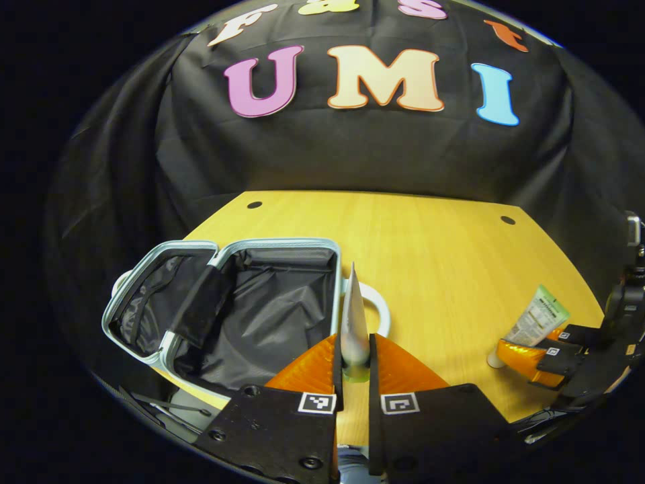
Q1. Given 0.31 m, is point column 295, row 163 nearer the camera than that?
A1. no

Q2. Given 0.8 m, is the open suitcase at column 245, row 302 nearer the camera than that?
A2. yes

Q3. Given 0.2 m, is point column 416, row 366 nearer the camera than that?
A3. yes

